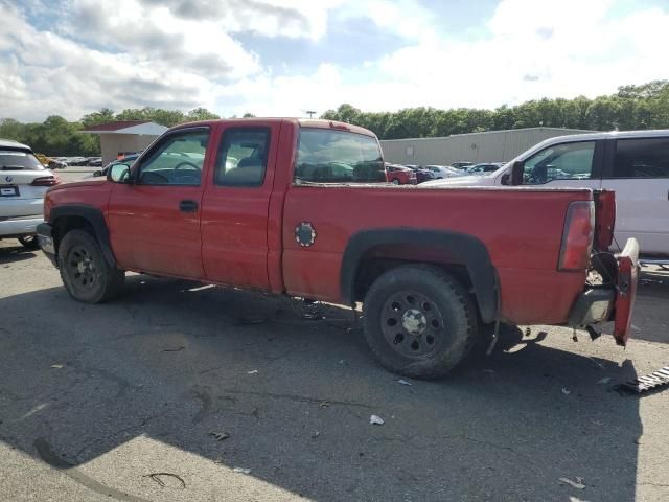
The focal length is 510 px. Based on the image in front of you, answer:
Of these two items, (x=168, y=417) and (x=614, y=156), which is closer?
(x=168, y=417)

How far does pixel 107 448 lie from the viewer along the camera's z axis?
2861 millimetres

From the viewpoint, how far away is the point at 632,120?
72688 mm

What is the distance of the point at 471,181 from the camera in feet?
25.4

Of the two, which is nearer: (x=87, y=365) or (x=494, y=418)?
(x=494, y=418)

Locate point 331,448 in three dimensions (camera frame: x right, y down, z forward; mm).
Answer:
(-15, 1113, 2861)

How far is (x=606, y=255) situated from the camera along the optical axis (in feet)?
11.5

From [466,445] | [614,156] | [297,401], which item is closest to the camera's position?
[466,445]

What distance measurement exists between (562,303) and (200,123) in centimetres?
340

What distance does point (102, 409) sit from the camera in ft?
10.8

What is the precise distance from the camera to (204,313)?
5.36 meters

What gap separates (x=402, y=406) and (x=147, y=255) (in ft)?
9.73

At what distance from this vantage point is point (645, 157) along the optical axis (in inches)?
253

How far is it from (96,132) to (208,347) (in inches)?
2008

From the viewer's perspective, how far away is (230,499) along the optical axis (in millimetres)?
2436

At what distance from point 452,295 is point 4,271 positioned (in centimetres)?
690

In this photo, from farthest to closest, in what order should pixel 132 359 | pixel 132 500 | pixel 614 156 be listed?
pixel 614 156 > pixel 132 359 > pixel 132 500

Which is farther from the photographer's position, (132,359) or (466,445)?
(132,359)

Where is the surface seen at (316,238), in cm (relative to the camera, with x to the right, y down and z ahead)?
(-14, -9, 388)

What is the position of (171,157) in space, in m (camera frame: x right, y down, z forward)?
(-1.55, -0.89, 4.84)

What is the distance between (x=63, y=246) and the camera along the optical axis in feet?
18.5

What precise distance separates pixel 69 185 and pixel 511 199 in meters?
4.69

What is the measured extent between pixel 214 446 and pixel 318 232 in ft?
5.51
